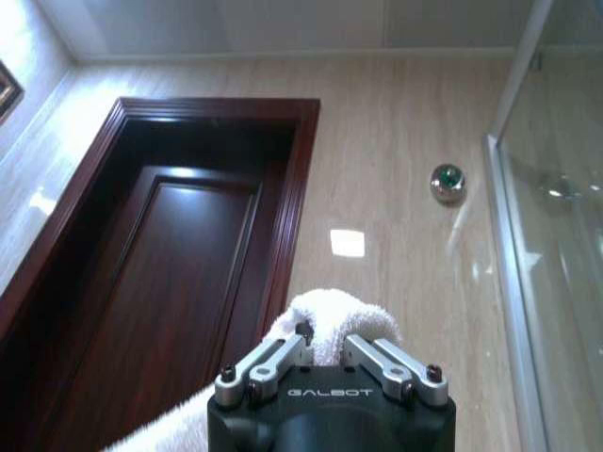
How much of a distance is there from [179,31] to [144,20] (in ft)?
0.497

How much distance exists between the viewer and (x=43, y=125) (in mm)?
1271

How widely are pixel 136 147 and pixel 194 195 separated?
1.059 ft

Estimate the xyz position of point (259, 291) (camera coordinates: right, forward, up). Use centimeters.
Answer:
(-13.8, 89.7, -13.0)

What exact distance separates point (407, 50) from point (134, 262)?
112.3 centimetres

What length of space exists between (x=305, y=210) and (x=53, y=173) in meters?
0.980

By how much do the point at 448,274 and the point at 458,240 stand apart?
0.277 ft

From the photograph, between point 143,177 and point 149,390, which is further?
point 143,177

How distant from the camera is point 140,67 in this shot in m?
1.357

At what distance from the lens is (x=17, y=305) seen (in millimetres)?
852

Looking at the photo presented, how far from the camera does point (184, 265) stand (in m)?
0.977

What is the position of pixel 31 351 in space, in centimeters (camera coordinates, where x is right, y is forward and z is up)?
(-79.1, 87.1, -25.7)

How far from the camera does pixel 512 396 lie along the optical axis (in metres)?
0.613

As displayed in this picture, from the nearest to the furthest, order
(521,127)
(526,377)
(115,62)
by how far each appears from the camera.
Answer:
(526,377), (521,127), (115,62)

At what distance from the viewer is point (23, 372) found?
0.852 metres

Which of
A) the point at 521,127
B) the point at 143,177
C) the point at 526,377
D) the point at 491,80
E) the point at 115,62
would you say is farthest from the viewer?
the point at 115,62

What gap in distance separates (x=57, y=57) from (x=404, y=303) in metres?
1.692

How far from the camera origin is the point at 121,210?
1.126 metres

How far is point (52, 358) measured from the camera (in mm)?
888

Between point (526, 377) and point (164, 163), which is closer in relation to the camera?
point (526, 377)

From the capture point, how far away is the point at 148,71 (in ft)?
4.377

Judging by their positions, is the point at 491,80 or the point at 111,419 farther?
the point at 491,80

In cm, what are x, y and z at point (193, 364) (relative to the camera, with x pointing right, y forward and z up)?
(-30.7, 82.7, -27.0)
